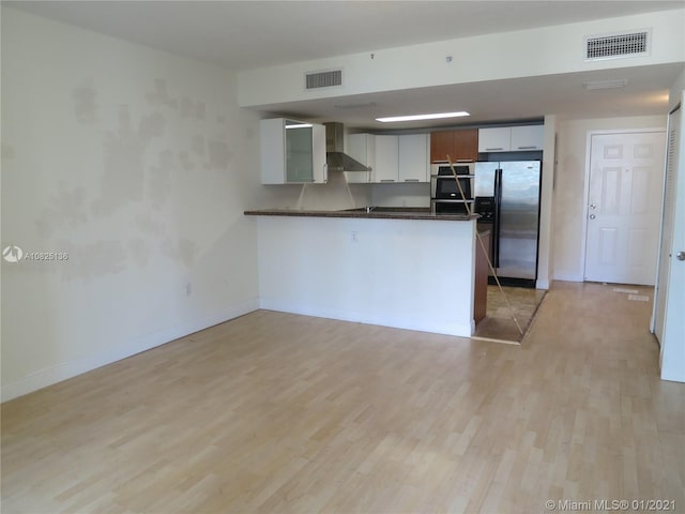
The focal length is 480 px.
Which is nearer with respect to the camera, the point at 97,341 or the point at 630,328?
the point at 97,341

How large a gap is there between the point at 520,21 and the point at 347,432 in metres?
3.10

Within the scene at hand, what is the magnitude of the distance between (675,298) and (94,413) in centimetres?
399

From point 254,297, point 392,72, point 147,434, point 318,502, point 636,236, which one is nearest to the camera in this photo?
point 318,502

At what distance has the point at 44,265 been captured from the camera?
3387 mm

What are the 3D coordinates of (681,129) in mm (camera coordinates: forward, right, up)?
(3279, 2319, 876)

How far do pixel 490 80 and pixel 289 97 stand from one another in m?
1.94

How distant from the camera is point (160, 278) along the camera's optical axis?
14.1ft

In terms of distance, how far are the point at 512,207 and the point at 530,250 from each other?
63cm

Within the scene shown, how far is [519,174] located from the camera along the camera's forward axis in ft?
21.2

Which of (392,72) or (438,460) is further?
(392,72)

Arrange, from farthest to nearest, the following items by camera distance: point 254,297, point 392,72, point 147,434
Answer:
1. point 254,297
2. point 392,72
3. point 147,434

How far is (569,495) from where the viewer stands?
85.4 inches

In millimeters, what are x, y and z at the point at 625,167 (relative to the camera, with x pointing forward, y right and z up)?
(6625, 3916, 1236)

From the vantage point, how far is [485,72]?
3.88 meters

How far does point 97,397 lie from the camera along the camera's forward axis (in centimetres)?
325

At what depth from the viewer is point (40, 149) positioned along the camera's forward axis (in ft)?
10.8

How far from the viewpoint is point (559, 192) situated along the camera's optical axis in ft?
23.1

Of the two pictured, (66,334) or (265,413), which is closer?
(265,413)

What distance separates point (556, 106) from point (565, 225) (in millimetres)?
2260

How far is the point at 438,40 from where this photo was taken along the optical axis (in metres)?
3.95

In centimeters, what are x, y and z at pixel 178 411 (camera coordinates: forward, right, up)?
(304, -104, -98)

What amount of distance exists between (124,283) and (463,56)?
3.37 metres
